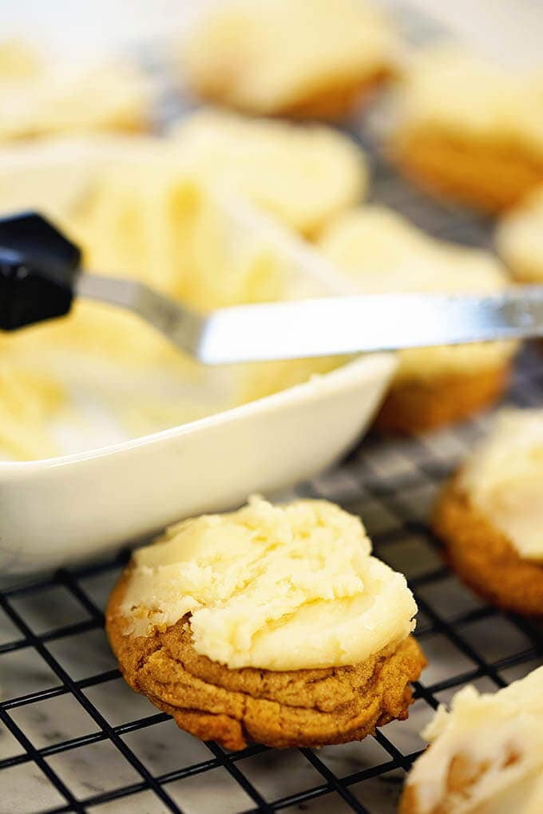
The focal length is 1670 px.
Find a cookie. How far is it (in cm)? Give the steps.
Position in the image: (267, 627)
Edge pixels: (108, 603), (421, 652)
Apparent size = √((421 - 108)² + (652 - 603)²) = 317 px
Actual size ≈ 6.8 cm
Depth = focal length · actual size / apparent size = 1670 · 6.8 / 317 = 35.8 cm
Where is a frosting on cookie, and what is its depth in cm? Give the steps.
Position in the image: (272, 587)
Edge pixels: (130, 575), (414, 600)
Apparent size = √((414 - 130)² + (600 - 575)²) = 285 px
Actual size ≈ 6.1 cm
Depth = focal length · actual size / apparent size = 1670 · 6.1 / 285 = 35.7 cm
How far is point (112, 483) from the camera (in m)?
0.37
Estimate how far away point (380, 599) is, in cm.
35.8
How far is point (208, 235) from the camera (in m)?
0.47
